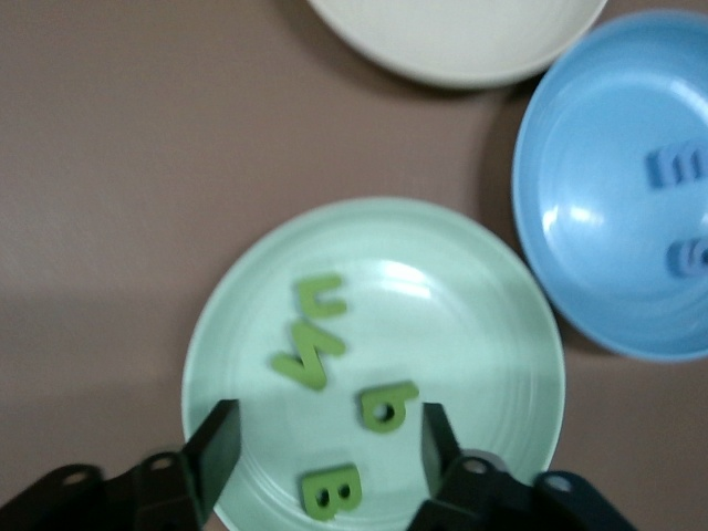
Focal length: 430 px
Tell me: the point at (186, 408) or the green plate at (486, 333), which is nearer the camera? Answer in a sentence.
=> Of the point at (186, 408) and the green plate at (486, 333), nearest the camera position is the point at (186, 408).
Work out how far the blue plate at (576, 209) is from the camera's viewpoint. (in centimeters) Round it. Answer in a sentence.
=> The z-distance from the camera to the blue plate at (576, 209) is 25 centimeters.
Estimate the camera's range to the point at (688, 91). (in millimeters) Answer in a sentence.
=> Looking through the camera, the point at (688, 91) is about 254 millimeters away.
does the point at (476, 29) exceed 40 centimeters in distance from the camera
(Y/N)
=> N.
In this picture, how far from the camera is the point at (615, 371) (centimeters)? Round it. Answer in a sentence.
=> The z-distance from the camera to the point at (615, 371) is 26 centimeters.
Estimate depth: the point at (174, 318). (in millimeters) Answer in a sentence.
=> Relative to the camera, the point at (174, 318) sits at a depth of 222 millimeters.
